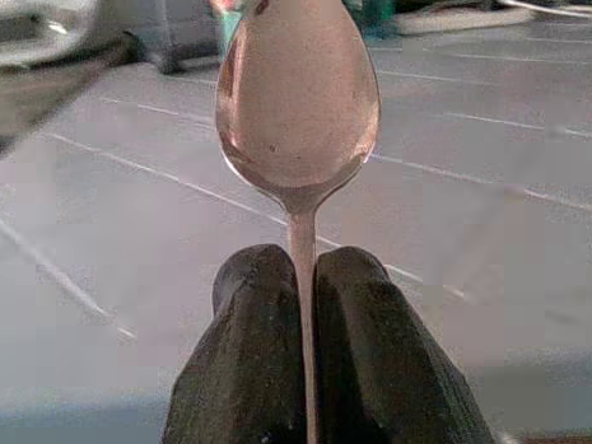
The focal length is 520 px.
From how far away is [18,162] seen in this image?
435 millimetres

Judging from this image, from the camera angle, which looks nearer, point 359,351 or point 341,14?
point 359,351

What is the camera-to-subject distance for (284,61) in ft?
0.419

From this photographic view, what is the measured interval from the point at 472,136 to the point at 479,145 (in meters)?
0.022

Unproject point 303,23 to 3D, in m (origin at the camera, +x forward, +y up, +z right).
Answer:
(0.130, 0.049, 0.002)

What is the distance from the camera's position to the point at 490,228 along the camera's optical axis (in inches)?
10.57

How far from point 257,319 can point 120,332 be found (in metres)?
0.159

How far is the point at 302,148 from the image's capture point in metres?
0.123

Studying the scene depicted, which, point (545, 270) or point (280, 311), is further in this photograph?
point (545, 270)

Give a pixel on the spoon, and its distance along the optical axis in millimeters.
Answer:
(297, 80), 127 millimeters

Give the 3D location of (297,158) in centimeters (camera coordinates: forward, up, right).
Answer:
(12.3, 1.5, 0.0)

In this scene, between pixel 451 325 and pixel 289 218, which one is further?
pixel 451 325

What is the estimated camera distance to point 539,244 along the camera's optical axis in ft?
0.823

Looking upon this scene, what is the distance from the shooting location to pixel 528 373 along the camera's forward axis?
0.601 ft

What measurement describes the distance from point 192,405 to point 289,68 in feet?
0.295

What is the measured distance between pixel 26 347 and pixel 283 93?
157 millimetres

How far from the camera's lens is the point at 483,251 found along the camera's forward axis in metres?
0.249

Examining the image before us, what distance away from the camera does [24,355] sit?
201mm
